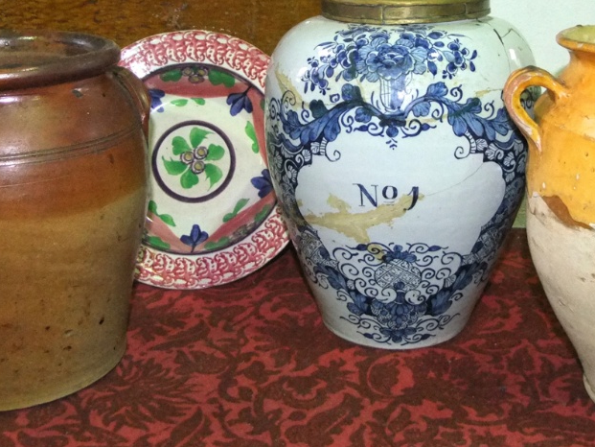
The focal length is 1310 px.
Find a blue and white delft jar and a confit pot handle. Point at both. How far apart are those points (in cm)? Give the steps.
Blue and white delft jar: pixel (396, 152), depth ≈ 104.7 cm
Confit pot handle: pixel (516, 103), depth ≈ 104.1 cm
Offset in the image plane ≈ 10.4 cm
Depth offset = 104.7 − 104.1 = 0.6 cm
Distance = √(offset in the image plane² + depth offset²) = √(10.4² + 0.6²) = 10.4 cm
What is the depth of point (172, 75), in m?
1.275
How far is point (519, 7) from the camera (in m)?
1.421
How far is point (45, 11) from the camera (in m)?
1.313
